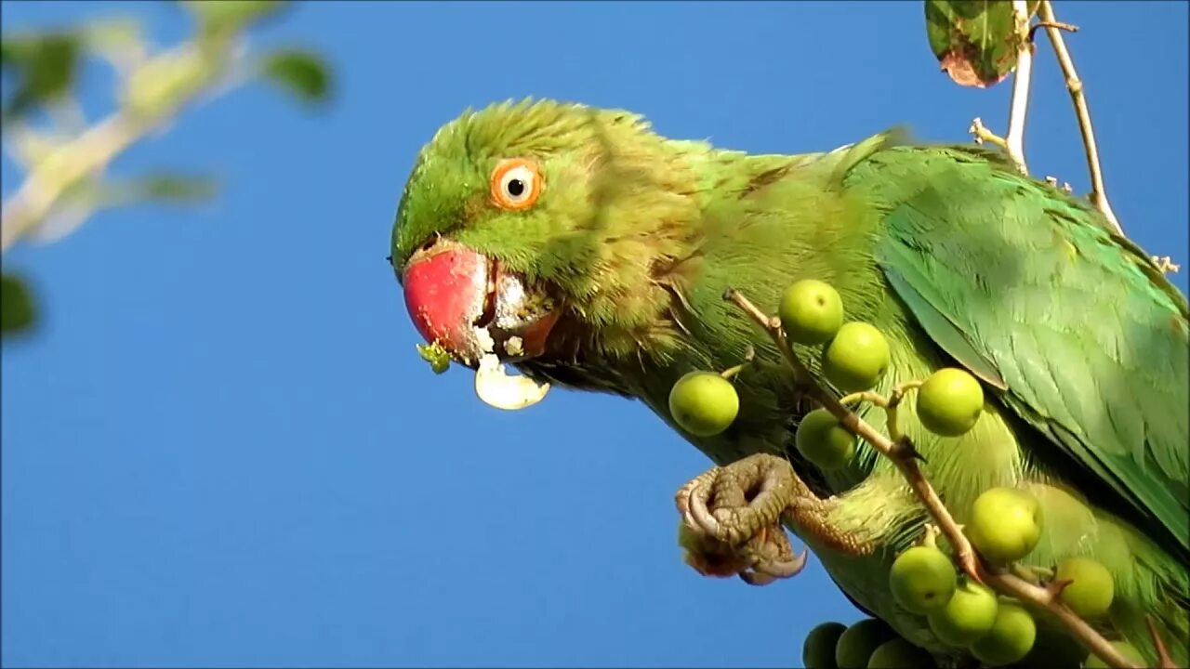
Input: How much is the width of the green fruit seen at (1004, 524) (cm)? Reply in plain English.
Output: Width-wise, the green fruit seen at (1004, 524) comes in at 1.1 centimetres.
